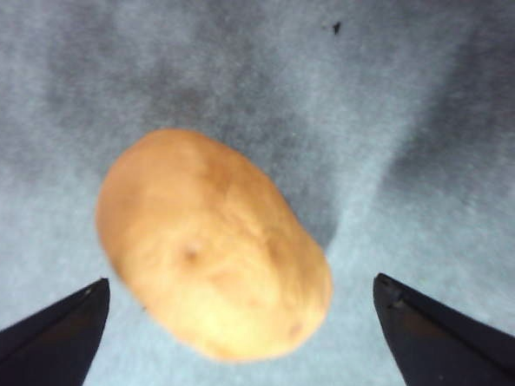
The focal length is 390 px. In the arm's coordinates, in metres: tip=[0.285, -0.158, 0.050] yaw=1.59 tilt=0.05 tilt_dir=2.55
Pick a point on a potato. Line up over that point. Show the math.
Potato: at (211, 246)
Spot straight below the gripper: (243, 288)
Error right in the picture ≈ -0.010 m
Error up in the picture ≈ 0.021 m
Picture right, in the arm's axes = (cos(yaw), sin(yaw)) = (cos(1.59), sin(1.59)) = (-0.019, 1.000)
Picture up, in the arm's axes = (-sin(yaw), cos(yaw)) = (-1.000, -0.019)
Move = error right · picture right + error up · picture up = -0.010 · (-0.019, 1.000) + 0.021 · (-1.000, -0.019) = (-0.021, -0.010) m
Goal = tip + move = (0.285, -0.158) + (-0.021, -0.010) = (0.264, -0.168) m
Distance to move = √((-0.021)² + (-0.010)²) = 0.023 m
Lined up already (within 0.02 m)? 0.023 ≥ 0.02, so no
